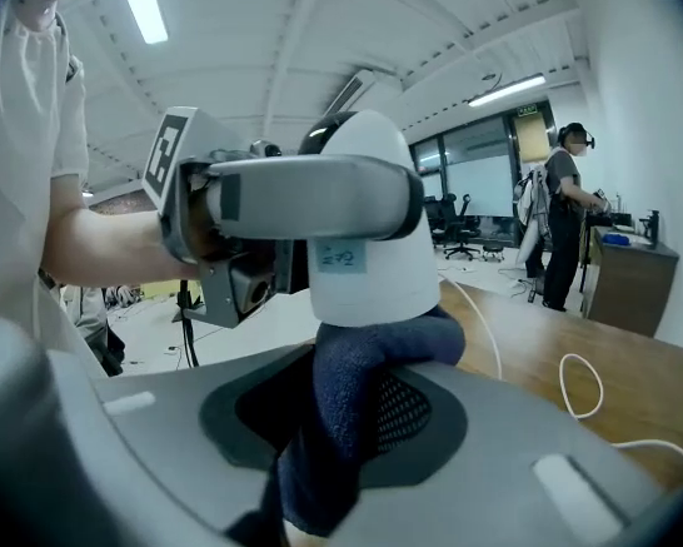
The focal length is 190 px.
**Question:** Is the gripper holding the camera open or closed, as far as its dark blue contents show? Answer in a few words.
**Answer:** Hard to tell

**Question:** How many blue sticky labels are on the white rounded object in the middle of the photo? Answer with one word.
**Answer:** One

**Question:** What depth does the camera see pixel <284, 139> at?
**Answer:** ~3.52 m

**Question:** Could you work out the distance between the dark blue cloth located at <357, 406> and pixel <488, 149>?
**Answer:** ~4.71 m

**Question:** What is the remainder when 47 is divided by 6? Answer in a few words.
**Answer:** The remainder is five

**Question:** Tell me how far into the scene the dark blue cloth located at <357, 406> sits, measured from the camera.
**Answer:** ~0.09 m

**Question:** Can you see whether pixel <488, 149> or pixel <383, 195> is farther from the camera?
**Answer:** pixel <488, 149>

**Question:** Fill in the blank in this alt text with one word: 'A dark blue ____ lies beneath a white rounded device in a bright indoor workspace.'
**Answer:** Cloth

